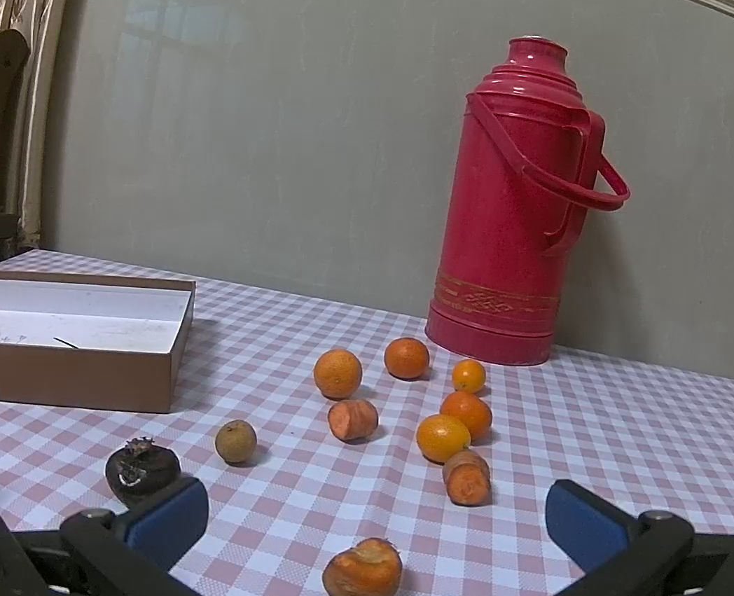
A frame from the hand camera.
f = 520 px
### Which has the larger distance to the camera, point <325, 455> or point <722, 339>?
point <722, 339>

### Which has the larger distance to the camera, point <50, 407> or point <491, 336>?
point <491, 336>

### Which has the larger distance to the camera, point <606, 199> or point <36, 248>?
point <36, 248>

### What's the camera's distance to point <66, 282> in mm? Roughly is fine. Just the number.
501

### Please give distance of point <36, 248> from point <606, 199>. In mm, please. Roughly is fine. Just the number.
882

